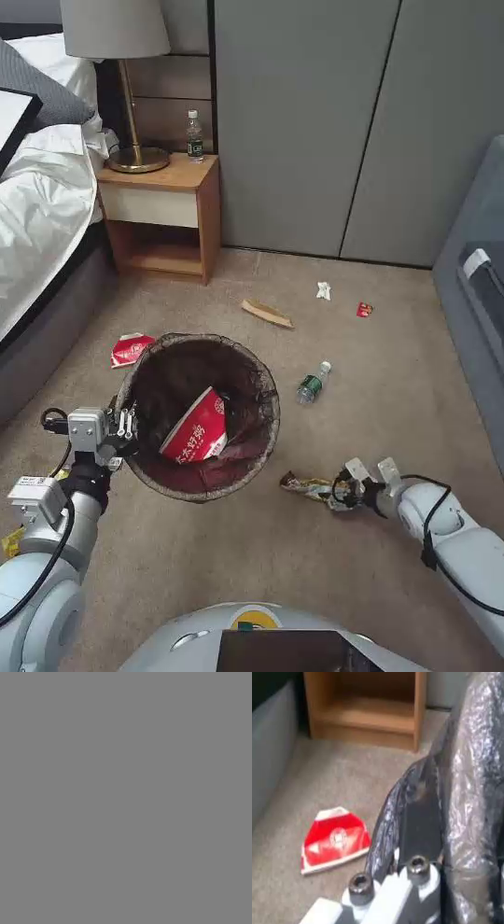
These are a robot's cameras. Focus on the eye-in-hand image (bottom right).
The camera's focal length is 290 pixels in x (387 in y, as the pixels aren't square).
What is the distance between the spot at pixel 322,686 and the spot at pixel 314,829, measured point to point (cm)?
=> 55.1 cm
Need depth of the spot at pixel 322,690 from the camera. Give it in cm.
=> 113.7 cm
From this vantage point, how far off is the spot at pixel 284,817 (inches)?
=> 32.7 in
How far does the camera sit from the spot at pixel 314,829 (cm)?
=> 71.5 cm
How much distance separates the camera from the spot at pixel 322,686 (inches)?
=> 44.3 in
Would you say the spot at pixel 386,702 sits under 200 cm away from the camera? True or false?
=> true
